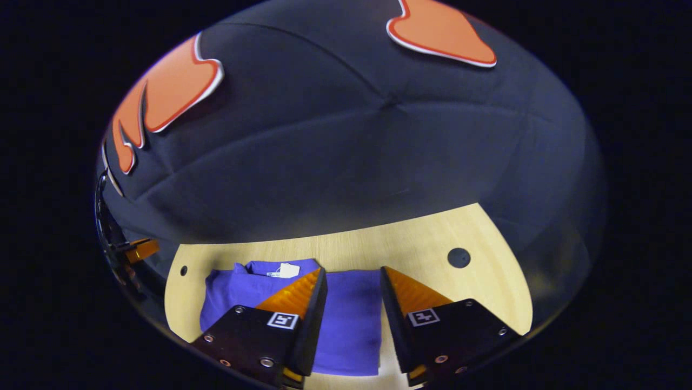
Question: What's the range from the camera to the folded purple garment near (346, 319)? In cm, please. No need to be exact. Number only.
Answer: 22

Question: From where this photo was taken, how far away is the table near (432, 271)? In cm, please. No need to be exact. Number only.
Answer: 27

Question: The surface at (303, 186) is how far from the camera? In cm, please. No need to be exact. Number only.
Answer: 23

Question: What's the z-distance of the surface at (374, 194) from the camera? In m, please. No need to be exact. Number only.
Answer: 0.27

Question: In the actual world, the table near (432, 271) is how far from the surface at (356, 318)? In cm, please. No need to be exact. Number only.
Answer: 17

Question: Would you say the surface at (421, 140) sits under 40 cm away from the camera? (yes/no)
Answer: yes

